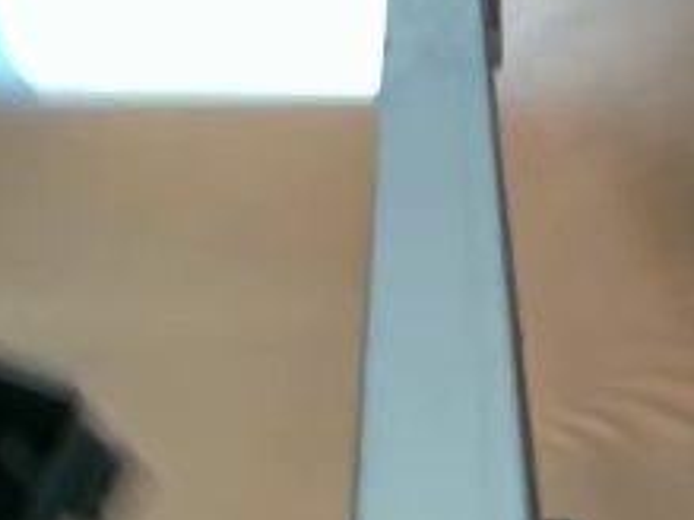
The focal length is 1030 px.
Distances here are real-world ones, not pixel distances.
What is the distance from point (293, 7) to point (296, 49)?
0.266ft

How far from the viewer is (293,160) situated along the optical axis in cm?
99.5

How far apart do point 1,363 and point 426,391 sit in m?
0.203

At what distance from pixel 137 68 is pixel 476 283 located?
0.885 metres

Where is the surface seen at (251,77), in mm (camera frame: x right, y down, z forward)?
(-85, -168, 958)

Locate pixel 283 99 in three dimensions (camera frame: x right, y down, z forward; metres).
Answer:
(-0.059, -0.156, 1.006)

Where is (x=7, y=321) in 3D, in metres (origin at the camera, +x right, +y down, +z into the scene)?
(-0.293, 0.053, 0.927)

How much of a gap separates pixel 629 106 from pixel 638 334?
10.3 centimetres

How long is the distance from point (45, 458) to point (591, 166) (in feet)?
1.067

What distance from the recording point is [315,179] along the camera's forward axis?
0.995m

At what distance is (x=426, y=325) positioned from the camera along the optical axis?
0.086 m

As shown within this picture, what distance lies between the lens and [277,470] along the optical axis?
93.6 centimetres

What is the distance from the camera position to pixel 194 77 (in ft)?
3.146

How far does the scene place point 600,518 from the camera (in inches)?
19.30

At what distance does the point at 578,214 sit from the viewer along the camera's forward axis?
51.6 centimetres

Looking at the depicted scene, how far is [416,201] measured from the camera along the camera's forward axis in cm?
9.6

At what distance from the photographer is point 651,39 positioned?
1.399 ft

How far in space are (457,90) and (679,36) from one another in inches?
12.99
